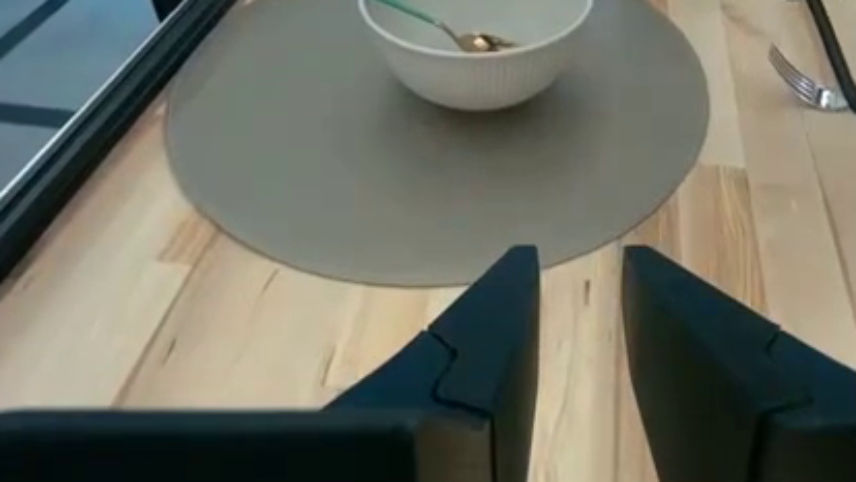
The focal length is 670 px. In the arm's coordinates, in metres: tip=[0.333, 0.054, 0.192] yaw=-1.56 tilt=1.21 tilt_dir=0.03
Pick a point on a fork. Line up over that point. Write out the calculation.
Fork: at (819, 96)
Where the gripper would land: below the image
Error right in the image ≈ 0.189 m
Error up in the image ≈ 0.320 m
Image right, in the arm's axes = (cos(yaw), sin(yaw)) = (cos(-1.56), sin(-1.56)) = (0.011, -1.000)
Image up, in the arm's axes = (-sin(yaw), cos(yaw)) = (1.000, 0.011)
Move = error right × image right + error up × image up = 0.189 × (0.011, -1.000) + 0.320 × (1.000, 0.011) = (0.322, -0.185) m
Target = tip + move = (0.333, 0.054) + (0.322, -0.185) = (0.655, -0.131) m
Length of the move = √(0.322² + (-0.185)²) = 0.371 m
Lined up to begin with (within 0.02 m)? 0.371 ≥ 0.02, so no
